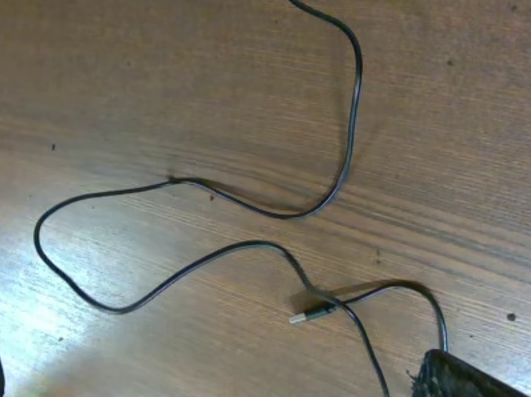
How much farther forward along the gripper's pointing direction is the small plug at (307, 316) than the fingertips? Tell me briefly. Roughly 18.2 cm.
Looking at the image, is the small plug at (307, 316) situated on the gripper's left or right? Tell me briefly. My answer: right.
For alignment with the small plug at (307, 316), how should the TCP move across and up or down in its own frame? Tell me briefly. You'd move 6.7 cm to the right and 12.9 cm down.
